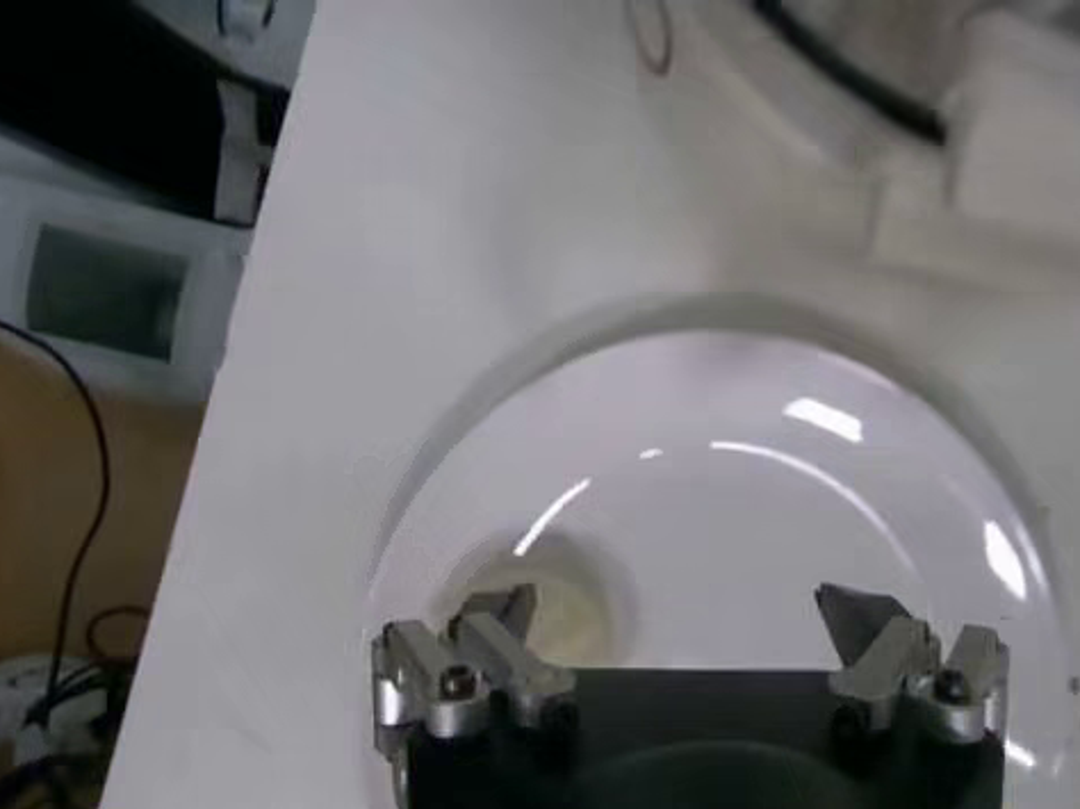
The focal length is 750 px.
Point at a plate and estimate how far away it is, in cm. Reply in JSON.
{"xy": [714, 470], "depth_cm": 35.1}
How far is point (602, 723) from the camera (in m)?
0.146
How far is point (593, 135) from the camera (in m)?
0.368
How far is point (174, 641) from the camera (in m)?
0.341
